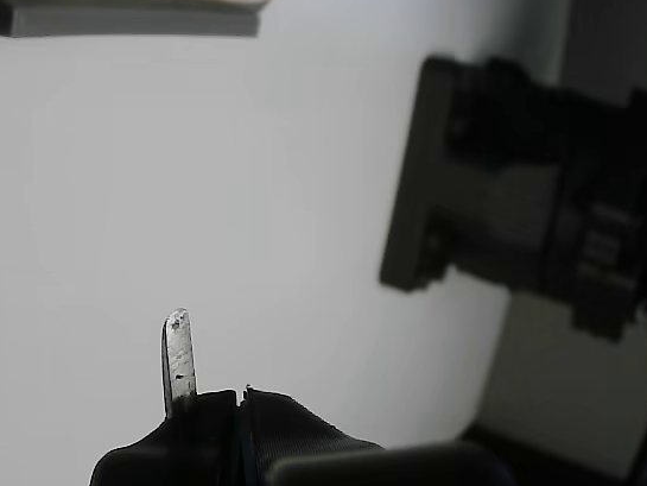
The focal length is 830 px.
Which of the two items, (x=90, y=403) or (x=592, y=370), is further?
(x=592, y=370)

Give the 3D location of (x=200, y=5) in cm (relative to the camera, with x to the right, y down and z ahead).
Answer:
(-3.3, -6.3, 20.8)

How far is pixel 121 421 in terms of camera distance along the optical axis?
10.60 inches

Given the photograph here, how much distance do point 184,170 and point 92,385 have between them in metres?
0.076

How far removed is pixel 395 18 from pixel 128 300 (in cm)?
19.0

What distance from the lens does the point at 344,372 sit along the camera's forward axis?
0.431 m

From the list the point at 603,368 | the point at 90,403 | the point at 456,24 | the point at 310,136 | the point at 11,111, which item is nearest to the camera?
the point at 11,111

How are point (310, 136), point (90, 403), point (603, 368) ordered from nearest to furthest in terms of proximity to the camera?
1. point (90, 403)
2. point (310, 136)
3. point (603, 368)

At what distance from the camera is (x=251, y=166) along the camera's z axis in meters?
0.297

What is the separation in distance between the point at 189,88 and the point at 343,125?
4.27 inches

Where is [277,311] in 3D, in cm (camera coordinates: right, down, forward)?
(-1.9, 2.9, 34.5)

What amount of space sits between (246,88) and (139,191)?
0.193ft

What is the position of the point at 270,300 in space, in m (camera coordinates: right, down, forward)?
(-0.022, 0.023, 0.337)

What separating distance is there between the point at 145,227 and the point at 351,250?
0.512 ft

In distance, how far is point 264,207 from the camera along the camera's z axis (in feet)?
1.026

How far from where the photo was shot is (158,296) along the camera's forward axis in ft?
0.884

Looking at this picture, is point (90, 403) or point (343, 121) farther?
point (343, 121)

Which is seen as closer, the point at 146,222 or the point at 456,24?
the point at 146,222

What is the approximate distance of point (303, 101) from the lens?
31.6 cm

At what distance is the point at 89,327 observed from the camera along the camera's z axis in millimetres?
242

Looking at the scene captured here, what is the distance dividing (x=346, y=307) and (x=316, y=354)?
3.0 cm

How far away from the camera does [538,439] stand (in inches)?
32.84

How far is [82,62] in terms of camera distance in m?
0.213
